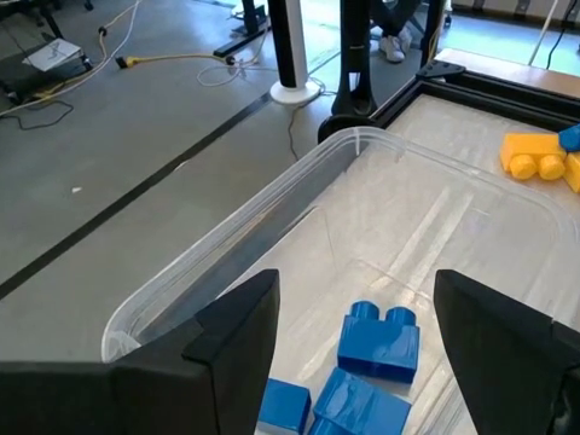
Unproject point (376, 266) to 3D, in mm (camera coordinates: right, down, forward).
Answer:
(92, 52, 413)

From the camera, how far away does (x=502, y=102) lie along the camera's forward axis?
570 mm

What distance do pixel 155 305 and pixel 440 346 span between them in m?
0.250

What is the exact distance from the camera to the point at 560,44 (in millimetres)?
2492

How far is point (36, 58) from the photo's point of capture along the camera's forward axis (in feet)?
8.978

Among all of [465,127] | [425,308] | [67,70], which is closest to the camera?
[425,308]

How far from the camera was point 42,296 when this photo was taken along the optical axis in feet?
4.861

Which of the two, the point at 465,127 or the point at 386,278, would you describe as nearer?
the point at 386,278

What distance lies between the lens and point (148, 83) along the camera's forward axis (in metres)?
2.578

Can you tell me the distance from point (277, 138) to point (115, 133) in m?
0.913

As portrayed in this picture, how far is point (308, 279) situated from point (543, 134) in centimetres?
35.8

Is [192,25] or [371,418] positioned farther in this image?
[192,25]

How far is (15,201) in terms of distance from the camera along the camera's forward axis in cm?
187.9

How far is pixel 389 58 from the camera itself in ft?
8.481

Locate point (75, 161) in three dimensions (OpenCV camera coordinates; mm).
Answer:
(-1098, -288, 2058)

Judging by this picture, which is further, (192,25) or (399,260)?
(192,25)

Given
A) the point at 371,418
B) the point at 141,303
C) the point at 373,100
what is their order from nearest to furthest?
the point at 141,303, the point at 371,418, the point at 373,100

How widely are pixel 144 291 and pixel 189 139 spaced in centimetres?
196.2

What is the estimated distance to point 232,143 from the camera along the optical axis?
204.0cm

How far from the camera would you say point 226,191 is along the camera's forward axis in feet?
5.856

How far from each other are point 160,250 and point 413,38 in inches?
88.97

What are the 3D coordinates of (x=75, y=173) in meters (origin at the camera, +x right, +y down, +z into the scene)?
(-1.058, -0.217, 1.983)

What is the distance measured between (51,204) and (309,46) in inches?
75.45
